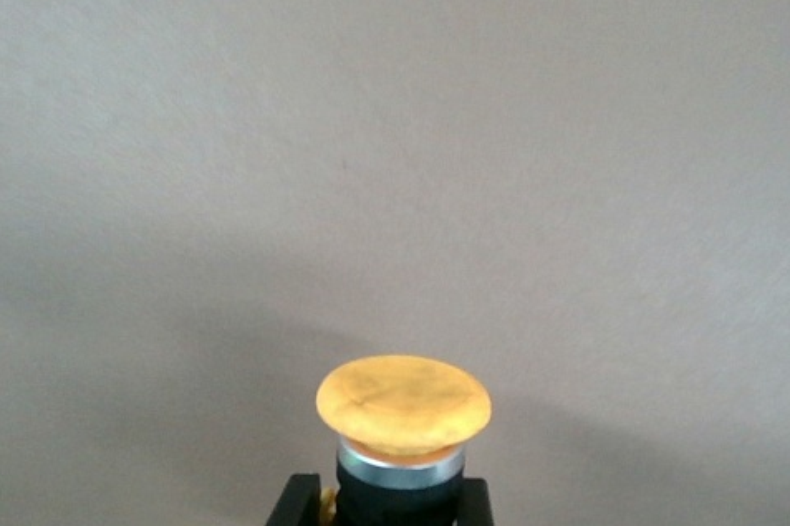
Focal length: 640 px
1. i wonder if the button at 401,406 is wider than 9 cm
no
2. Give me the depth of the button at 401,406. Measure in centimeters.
About 14 cm from the camera.
